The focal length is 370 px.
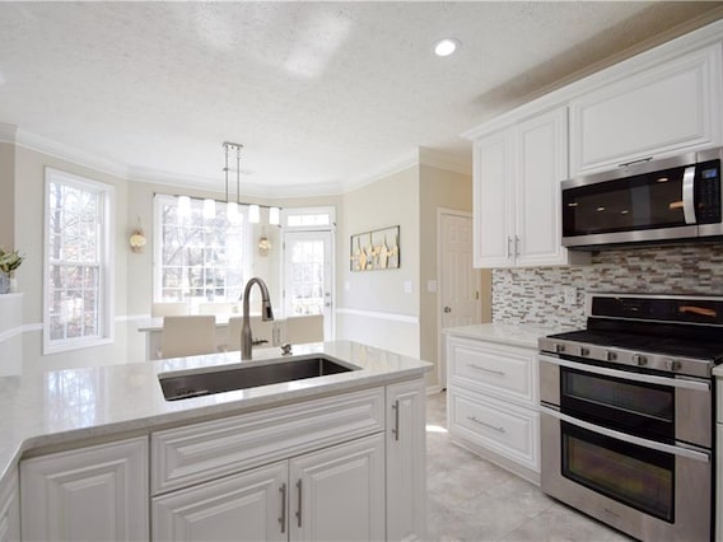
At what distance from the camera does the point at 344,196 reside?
554cm

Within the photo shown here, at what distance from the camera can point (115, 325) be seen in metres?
4.57

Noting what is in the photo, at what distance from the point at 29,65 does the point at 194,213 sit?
2844 millimetres

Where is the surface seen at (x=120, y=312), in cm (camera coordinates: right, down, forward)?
(-295, 51, 466)

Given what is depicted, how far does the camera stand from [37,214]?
380 cm

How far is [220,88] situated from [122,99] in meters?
0.87

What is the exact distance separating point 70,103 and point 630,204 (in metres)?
4.08

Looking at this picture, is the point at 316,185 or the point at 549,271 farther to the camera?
the point at 316,185

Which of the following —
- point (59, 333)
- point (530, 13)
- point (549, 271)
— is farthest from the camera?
point (59, 333)

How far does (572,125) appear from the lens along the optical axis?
2.34 metres

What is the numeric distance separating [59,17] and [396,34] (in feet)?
5.99

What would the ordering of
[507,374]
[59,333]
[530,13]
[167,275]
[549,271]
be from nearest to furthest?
[530,13], [507,374], [549,271], [59,333], [167,275]

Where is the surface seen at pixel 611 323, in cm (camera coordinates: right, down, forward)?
(160, 34, 235)

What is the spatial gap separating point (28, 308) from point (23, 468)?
144 inches

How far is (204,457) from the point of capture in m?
1.20

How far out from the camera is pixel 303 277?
5728 mm

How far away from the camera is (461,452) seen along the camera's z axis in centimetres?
275

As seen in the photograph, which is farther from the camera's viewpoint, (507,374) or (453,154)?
(453,154)

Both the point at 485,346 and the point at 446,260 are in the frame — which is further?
the point at 446,260

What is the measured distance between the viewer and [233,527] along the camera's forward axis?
125 centimetres

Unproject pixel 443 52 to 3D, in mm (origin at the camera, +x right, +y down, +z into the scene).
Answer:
(510, -1346, 2300)

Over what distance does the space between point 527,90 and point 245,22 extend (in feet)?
6.71

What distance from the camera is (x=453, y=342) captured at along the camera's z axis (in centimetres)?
280
